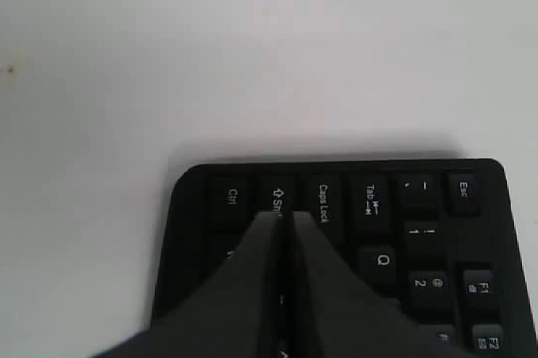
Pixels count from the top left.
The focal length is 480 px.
Need depth of the keyboard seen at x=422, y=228 from the camera. Give it in centimetres.
=> 19.1 cm
Align with the keyboard: left or right?
=> Right
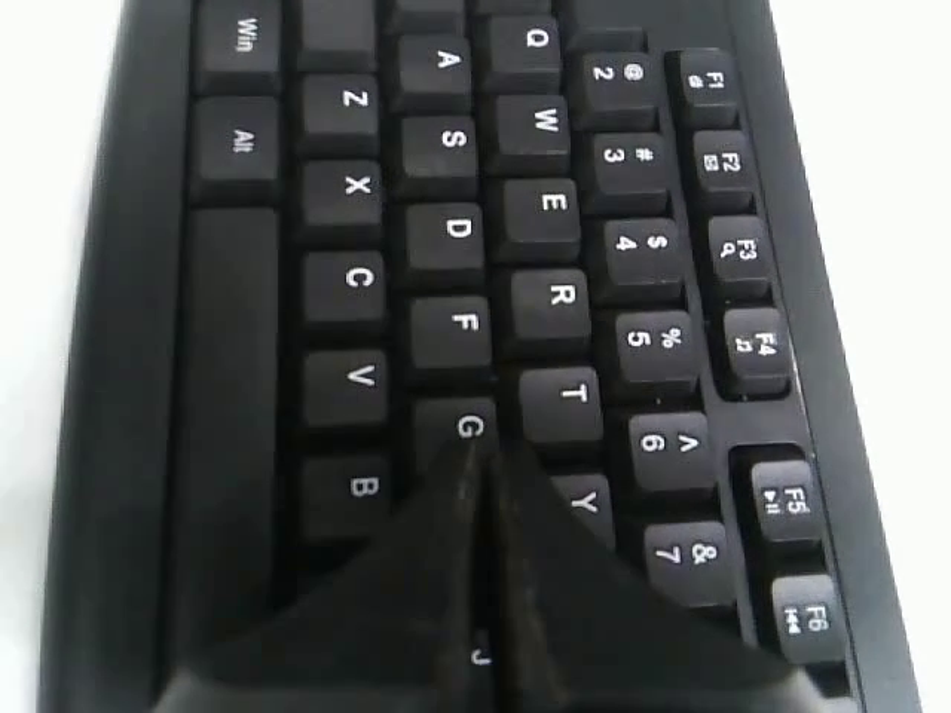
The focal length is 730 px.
Need depth of the keyboard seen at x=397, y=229 from the camera. Give it in centimetres.
=> 13.9 cm
Align with the keyboard: left or right?
=> Left
